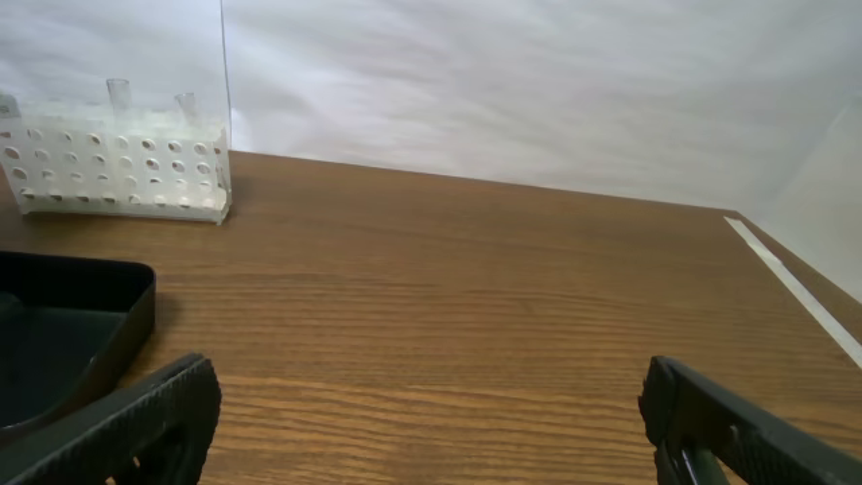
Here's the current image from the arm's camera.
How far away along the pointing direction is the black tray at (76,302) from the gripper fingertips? I'd say 18.5 cm.
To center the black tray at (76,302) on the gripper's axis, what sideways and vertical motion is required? Move the gripper 26.3 cm left and 11.4 cm down.
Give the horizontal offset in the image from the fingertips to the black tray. Just about 26.3 cm left.
